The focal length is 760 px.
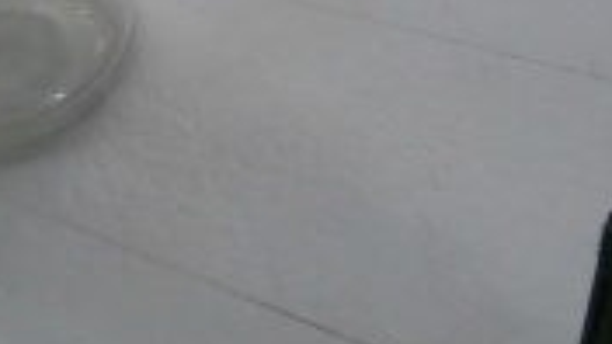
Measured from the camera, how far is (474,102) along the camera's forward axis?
20.3 cm

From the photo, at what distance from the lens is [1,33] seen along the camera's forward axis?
0.211 meters

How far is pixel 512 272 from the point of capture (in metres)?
0.174

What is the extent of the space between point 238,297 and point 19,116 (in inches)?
3.10

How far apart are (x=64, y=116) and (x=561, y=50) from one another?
0.428ft

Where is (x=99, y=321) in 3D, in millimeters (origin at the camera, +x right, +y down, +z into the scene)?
(-45, 32, 158)

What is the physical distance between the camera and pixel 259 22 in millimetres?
218

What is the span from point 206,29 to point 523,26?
0.085m

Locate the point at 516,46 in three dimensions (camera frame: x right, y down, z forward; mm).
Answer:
(53, -33, 215)

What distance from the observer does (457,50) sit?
0.703ft

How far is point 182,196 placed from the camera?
0.179 m

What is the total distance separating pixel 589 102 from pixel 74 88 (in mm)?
130

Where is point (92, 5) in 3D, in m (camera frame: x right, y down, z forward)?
(-0.064, -0.050, 0.220)

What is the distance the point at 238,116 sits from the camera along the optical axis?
19.5cm

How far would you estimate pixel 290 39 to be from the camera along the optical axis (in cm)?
21.4

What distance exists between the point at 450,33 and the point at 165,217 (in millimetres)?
95

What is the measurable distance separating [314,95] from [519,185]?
53 millimetres

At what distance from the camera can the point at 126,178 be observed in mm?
181
